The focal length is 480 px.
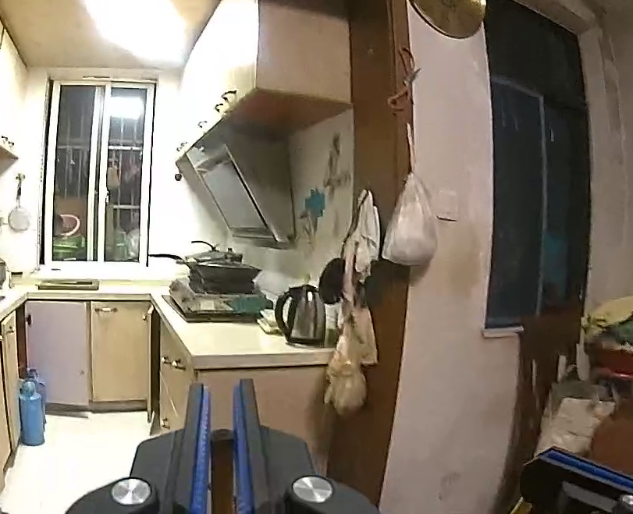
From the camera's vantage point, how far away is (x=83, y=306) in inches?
102.41

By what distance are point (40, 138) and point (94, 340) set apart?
1468mm

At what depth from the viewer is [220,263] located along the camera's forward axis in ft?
7.043

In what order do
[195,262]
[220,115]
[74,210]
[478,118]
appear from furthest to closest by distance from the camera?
[74,210] → [195,262] → [220,115] → [478,118]

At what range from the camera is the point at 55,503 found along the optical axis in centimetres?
162.5

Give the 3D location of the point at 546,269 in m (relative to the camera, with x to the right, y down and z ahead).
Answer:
(0.991, 0.040, 1.881)

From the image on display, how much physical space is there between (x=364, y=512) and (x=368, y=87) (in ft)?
5.225

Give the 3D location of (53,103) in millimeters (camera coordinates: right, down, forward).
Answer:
(-1814, -1134, 2911)

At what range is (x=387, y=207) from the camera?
144.2 cm

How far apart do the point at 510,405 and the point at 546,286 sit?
529mm

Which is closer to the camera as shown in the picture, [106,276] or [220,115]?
[220,115]

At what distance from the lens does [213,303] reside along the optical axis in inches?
80.37

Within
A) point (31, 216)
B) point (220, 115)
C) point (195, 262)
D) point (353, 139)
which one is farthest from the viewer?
point (31, 216)

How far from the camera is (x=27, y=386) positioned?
85.76 inches

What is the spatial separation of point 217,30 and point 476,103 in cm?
124.6

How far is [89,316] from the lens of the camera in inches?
102.43

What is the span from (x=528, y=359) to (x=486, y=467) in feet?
1.466

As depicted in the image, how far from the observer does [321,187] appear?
1.963 meters

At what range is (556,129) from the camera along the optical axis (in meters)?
1.889

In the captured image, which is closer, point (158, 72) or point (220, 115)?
point (220, 115)

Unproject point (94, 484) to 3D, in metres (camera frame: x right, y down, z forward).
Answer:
(-0.985, 1.057, 1.853)

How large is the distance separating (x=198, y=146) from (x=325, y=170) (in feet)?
2.886

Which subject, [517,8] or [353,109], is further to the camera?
[517,8]
